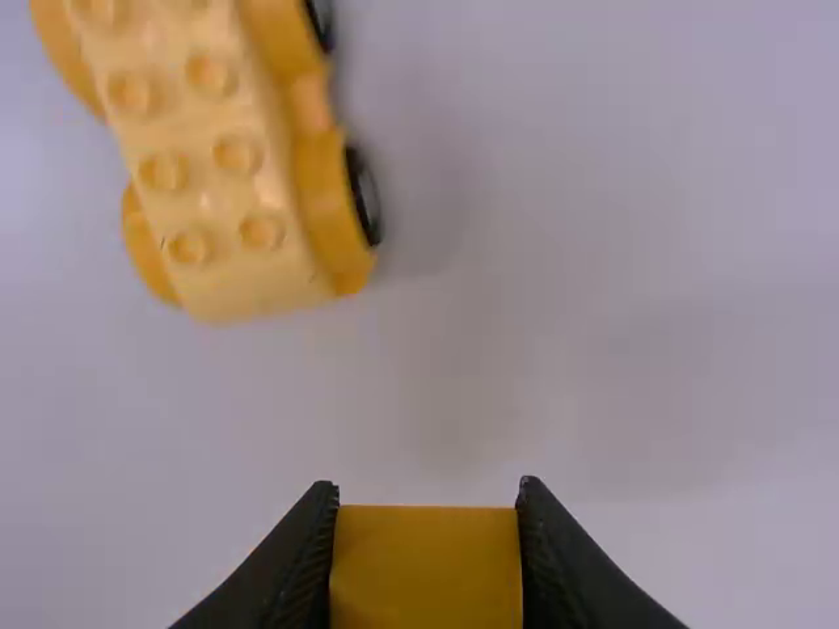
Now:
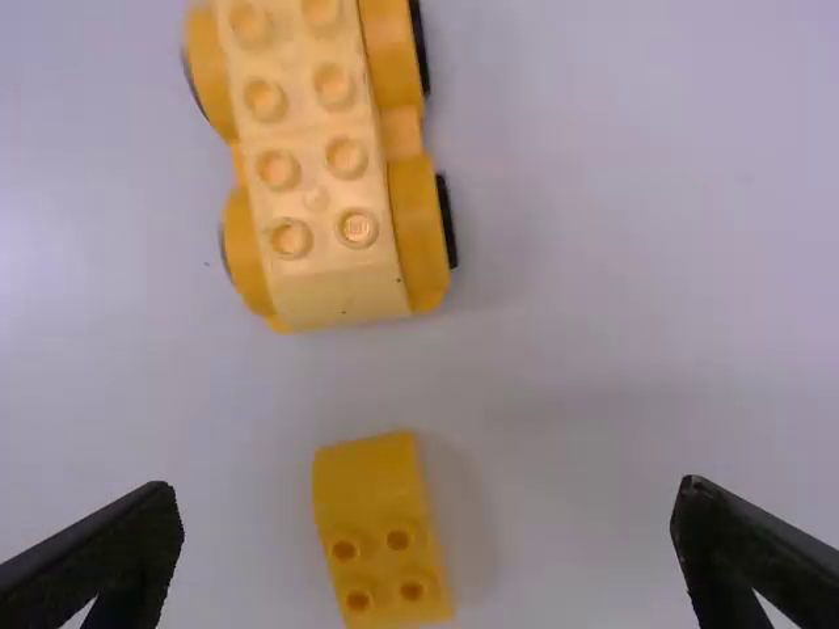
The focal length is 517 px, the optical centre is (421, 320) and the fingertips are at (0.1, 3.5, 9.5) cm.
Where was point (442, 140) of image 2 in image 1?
[355, 98]
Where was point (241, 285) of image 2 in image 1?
[150, 280]
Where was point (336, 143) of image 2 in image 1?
[222, 141]
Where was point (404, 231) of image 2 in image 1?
[314, 219]
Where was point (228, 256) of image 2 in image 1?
[132, 255]
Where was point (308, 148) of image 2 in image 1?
[193, 147]
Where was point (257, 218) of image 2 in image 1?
[152, 225]
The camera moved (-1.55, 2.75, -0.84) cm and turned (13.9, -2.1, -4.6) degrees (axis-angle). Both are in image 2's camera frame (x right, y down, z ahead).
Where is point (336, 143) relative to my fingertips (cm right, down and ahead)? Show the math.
Same point in image 1: (222, 141)
Lens distortion: small
With the camera's turn undone = (222, 141) rotated by (-13.9, 2.1, 4.6) degrees = (263, 261)
Disparity in y = 261 − 143 = 118 px
Pixels from centre = 261 − 320 = -59 px
Depth = (focal length × move down − pixels from centre × move ahead) ÷ disparity = (517 × 2.75 − (-59) × (-0.84)) ÷ 118 = (1421.75 − 49.56) ÷ 118 = 1372.19 ÷ 118 = 11.6 cm
Right of the camera = (x − centre x) × depth ÷ focal length = (336 − 421) × 11.6 ÷ 517 = -1.9 cm
Down from the camera = (y − centre y) × depth ÷ focal length = (143 − 320) × 11.6 ÷ 517 = -4.0 cm
From the fingertips = (right, down, depth) − fingertips = (-1.9, -4.0, 11.6) − (0.1, 3.5, 9.5) = (-2.0, -7.5, 2.1) cm
Between the fingers? no
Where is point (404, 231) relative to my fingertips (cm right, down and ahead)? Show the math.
Same point in image 1: (314, 219)
Lens distortion: small
With the camera's turn undone = (314, 219) rotated by (-13.9, 2.1, 4.6) degrees = (339, 339)
Disparity in y = 339 − 231 = 108 px
Pixels from centre = 339 − 320 = 19 px
Depth = (focal length × move down − pixels from centre × move ahead) ÷ disparity = (517 × 2.75 − 19 × (-0.84)) ÷ 108 = (1421.75 − (-15.96)) ÷ 108 = 1437.71 ÷ 108 = 13.3 cm
Right of the camera = (x − centre x) × depth ÷ focal length = (404 − 421) × 13.3 ÷ 517 = -0.4 cm
Down from the camera = (y − centre y) × depth ÷ focal length = (231 − 320) × 13.3 ÷ 517 = -2.3 cm
From the fingertips = (right, down, depth) − fingertips = (-0.4, -2.3, 13.3) − (0.1, 3.5, 9.5) = (-0.5, -5.8, 3.8) cm
Between the fingers? no
